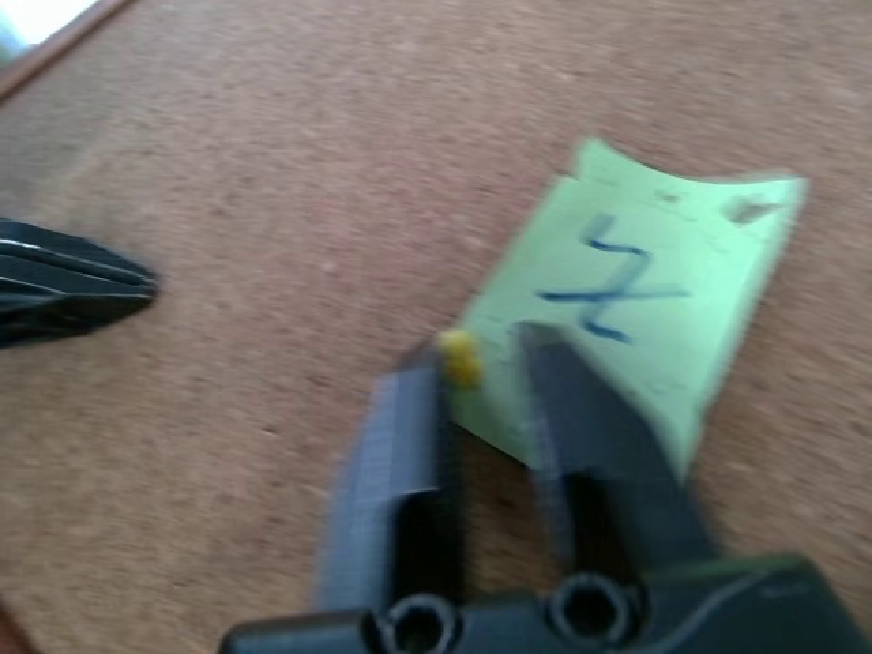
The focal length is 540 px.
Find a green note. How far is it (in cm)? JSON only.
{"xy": [641, 300], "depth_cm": 11.3}
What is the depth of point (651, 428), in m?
0.073
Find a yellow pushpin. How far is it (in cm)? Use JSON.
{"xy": [461, 359], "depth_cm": 10.8}
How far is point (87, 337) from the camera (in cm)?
13.7
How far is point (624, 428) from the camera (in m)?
0.073
